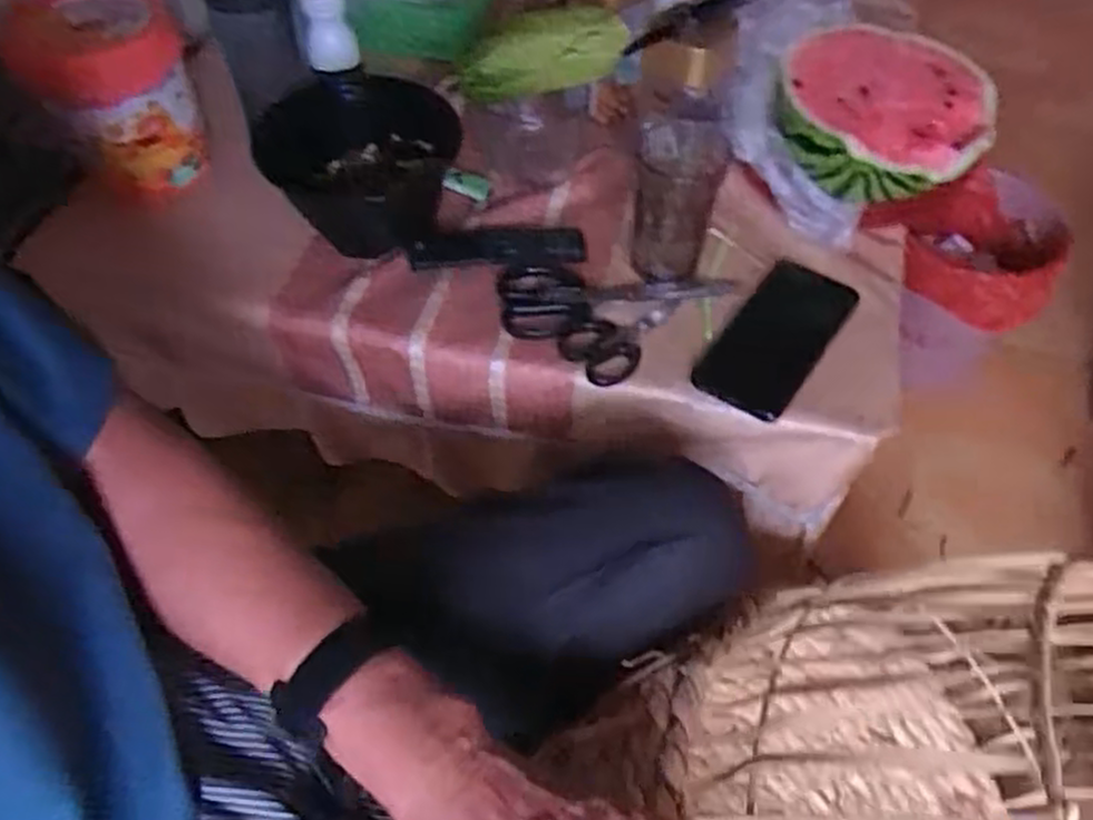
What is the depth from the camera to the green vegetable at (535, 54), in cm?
68.2
